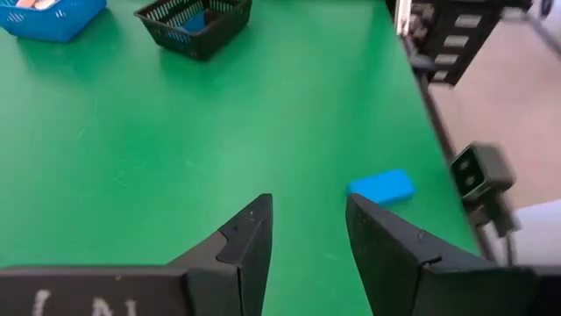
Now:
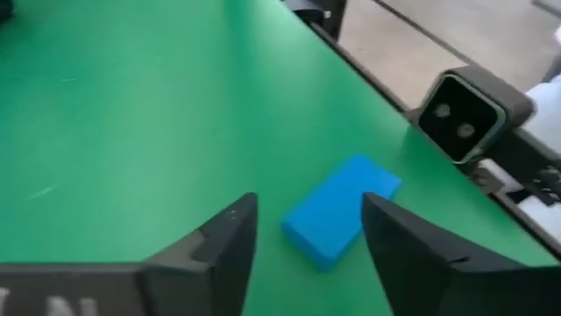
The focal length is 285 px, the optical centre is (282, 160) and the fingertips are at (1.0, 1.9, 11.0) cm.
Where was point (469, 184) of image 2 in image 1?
[460, 212]
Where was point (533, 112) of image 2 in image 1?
[511, 185]
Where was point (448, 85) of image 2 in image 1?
[470, 152]
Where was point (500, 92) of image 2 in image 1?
[493, 167]
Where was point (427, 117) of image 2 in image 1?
[455, 165]
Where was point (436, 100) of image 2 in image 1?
[462, 158]
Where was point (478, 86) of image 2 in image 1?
[481, 159]
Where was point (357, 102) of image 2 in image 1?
[421, 139]
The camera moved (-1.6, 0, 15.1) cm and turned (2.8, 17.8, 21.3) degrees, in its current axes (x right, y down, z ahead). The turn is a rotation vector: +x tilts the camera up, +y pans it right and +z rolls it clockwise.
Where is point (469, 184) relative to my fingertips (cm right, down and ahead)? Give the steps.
Same point in image 1: (460, 212)
Lens distortion: small
With the camera's turn undone = (460, 212) rotated by (-2.8, -17.8, -21.3) degrees = (364, 174)
Parallax in x = 364 - 469 = -105 px
Pixels from centre = 364 - 282 = 82 px
Depth = (focal length × move right - pixels from centre × move ahead) / parallax = (285 × (-1.6) - 82 × 15.1) / (-105) = (-456 - 1238.2) / (-105) = -1694.2 / (-105) = 16.1 cm
Right of the camera = (x - centre x) × depth / focal length = (469 - 282) × 16.1 / 285 = 10.6 cm
Down from the camera = (y - centre y) × depth / focal length = (184 - 160) × 16.1 / 285 = 1.4 cm
Offset = (right, down, depth) - fingertips = (10.6, 1.4, 16.1) - (1.0, 1.9, 11.0) = (9.6, -0.5, 5.1) cm
Would closing now pinch that exact spot? no
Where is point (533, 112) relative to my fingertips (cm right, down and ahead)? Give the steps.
Same point in image 1: (511, 185)
Lens distortion: small
With the camera's turn undone = (511, 185) rotated by (-2.8, -17.8, -21.3) degrees = (390, 137)
Parallax in x = 390 - 533 = -143 px
Pixels from centre = 390 - 282 = 108 px
Depth = (focal length × move right - pixels from centre × move ahead) / parallax = (285 × (-1.6) - 108 × 15.1) / (-143) = (-456 - 1630.8) / (-143) = -2086.8 / (-143) = 14.6 cm
Right of the camera = (x - centre x) × depth / focal length = (533 - 282) × 14.6 / 285 = 12.9 cm
Down from the camera = (y - centre y) × depth / focal length = (112 - 160) × 14.6 / 285 = -2.5 cm
Offset = (right, down, depth) - fingertips = (12.9, -2.5, 14.6) - (1.0, 1.9, 11.0) = (11.9, -4.4, 3.6) cm
Would closing now pinch that exact spot? no
